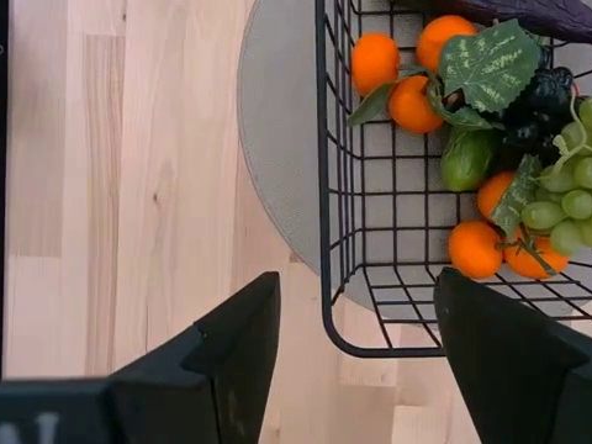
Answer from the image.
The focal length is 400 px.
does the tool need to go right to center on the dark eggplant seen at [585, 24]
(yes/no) yes
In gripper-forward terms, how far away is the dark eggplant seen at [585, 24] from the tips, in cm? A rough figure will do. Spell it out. eighteen centimetres
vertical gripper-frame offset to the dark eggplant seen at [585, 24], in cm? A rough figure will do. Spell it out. up nine centimetres
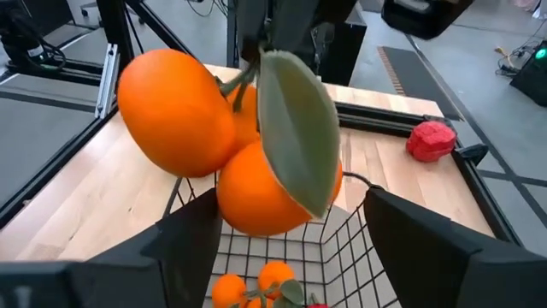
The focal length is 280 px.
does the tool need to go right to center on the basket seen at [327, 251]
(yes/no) yes
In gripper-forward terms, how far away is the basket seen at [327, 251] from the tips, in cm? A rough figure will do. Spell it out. twenty-three centimetres
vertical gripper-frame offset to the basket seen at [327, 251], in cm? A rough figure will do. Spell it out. down twenty-two centimetres
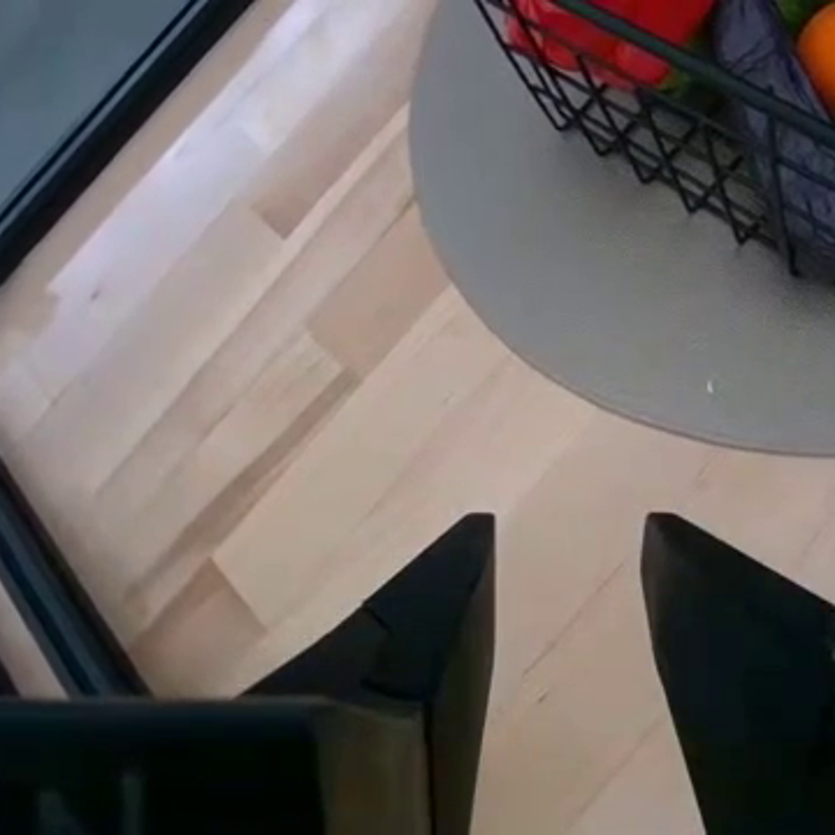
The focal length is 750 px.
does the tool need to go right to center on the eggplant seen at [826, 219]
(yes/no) yes
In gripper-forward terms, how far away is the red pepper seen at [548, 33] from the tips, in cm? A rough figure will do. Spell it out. eighteen centimetres
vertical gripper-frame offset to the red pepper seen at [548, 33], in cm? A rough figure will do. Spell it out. up nine centimetres
